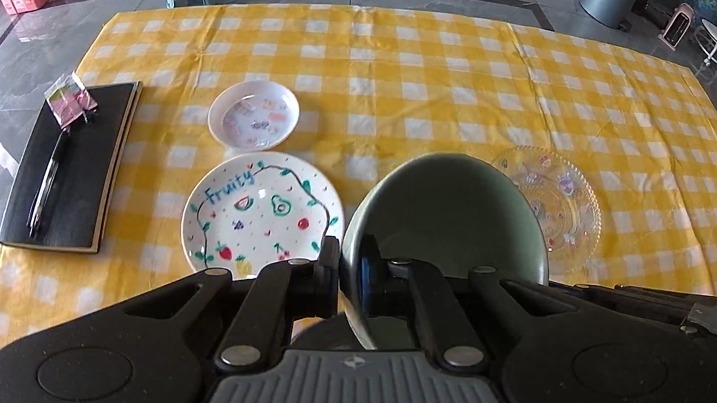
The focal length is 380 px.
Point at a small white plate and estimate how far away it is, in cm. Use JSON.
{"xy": [254, 115], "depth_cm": 39.8}
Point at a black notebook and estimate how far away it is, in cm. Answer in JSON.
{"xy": [72, 171], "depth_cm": 31.7}
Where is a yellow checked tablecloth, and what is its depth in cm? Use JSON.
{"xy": [403, 59], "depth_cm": 47.2}
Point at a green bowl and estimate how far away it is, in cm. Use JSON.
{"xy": [454, 217], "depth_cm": 17.1}
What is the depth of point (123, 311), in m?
0.068
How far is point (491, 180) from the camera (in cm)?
16.2
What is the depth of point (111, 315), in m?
0.063
